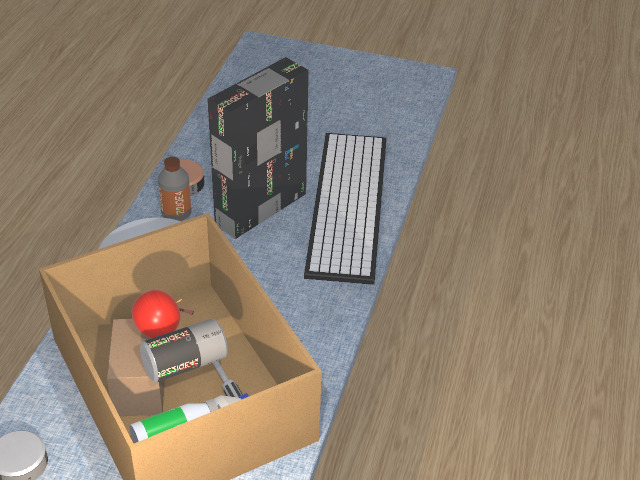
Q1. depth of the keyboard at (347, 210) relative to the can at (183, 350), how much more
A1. ~46 cm.

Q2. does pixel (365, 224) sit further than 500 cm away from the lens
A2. No.

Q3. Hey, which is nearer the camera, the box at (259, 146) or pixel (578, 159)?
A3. The box at (259, 146).

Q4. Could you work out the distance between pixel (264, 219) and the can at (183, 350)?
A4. ~51 cm.

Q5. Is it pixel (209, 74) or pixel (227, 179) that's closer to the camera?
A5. Pixel (227, 179).

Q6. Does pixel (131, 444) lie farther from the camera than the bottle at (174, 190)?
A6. No.

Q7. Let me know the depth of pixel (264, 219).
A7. ~206 cm.

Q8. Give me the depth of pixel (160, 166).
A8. ~218 cm.

